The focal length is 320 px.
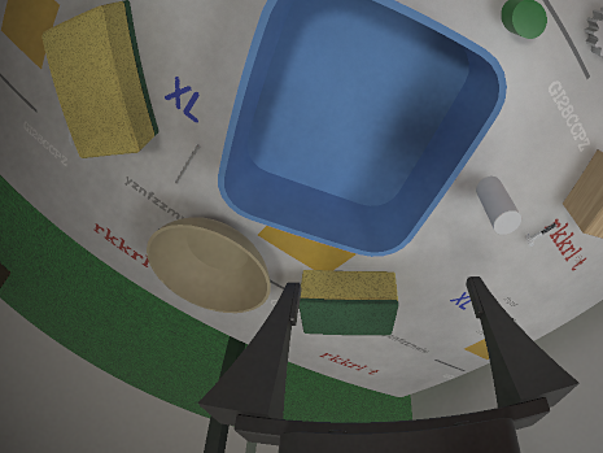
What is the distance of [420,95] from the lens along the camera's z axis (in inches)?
7.29

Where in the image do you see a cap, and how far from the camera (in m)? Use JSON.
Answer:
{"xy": [524, 17], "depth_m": 0.125}

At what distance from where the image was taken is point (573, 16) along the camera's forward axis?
0.405 feet

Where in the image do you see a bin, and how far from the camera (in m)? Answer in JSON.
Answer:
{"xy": [353, 116], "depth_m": 0.203}

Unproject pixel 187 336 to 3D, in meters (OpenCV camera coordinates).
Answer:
(-0.790, 0.752, 2.042)

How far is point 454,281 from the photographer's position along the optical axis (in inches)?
12.06

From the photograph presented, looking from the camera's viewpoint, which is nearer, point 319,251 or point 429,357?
point 319,251

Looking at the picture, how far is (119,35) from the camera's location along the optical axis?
167mm

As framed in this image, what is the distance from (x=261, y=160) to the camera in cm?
23.6

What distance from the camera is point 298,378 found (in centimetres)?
227.1

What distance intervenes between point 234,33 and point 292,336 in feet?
1.18

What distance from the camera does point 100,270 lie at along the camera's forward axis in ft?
5.56

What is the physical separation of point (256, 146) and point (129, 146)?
0.10 metres

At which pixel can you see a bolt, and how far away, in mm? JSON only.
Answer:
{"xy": [531, 238], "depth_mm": 245}

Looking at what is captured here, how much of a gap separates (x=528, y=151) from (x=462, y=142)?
91mm

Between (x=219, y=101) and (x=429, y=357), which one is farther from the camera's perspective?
(x=429, y=357)

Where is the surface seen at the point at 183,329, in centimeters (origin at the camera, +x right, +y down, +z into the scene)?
(-78.4, 67.3, 196.9)

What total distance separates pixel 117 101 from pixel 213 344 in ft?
6.95

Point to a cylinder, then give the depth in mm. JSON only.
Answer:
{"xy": [498, 205], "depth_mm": 195}

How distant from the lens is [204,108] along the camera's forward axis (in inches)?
8.53

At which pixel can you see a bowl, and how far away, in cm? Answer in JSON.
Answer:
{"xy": [209, 265], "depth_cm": 32.8}

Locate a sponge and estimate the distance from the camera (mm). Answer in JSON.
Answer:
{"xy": [348, 303], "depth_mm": 281}

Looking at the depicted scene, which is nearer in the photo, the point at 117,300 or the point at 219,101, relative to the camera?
the point at 219,101
